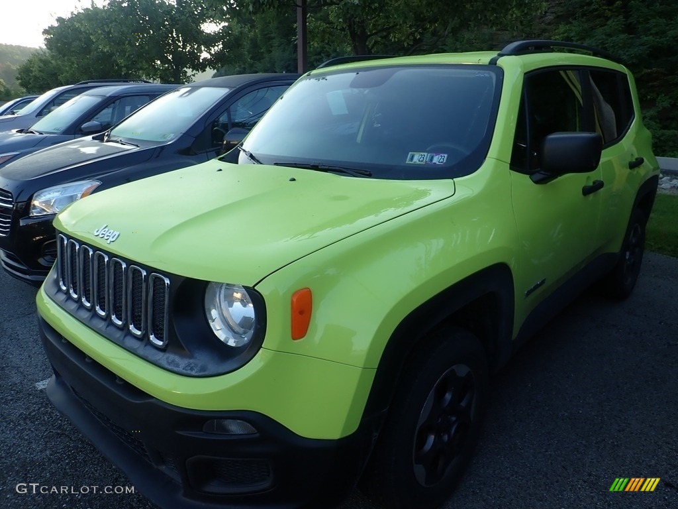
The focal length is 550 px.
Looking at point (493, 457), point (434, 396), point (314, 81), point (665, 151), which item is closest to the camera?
point (434, 396)

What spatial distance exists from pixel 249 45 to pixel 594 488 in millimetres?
38091

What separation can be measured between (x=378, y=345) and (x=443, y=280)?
41 centimetres

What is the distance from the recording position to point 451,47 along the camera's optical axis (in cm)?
1911

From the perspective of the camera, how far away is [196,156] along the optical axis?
196 inches

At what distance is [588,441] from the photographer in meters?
2.72

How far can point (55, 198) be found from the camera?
4145 mm

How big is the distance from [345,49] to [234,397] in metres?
17.4

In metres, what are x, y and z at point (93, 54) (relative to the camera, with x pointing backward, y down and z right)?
(-33.62, -12.16, -14.90)

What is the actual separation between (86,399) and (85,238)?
615mm

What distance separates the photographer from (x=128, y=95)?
7.26 metres

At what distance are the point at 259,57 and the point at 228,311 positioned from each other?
42.6 metres

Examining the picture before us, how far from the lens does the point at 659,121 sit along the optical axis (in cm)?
1279

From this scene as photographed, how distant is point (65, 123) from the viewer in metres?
6.98

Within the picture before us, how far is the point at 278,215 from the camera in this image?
6.78ft

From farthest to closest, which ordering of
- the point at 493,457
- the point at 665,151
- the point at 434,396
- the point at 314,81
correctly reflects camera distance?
the point at 665,151 → the point at 314,81 → the point at 493,457 → the point at 434,396

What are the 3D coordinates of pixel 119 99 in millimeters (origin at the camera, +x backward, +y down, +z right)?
(-7199, -2019, -2854)

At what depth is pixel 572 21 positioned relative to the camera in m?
16.0

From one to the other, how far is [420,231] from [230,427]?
93cm

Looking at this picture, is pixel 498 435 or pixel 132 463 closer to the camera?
pixel 132 463

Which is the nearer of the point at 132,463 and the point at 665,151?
the point at 132,463

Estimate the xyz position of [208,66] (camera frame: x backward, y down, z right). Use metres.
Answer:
(-29.61, -10.04, -6.96)

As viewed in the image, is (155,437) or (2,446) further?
(2,446)
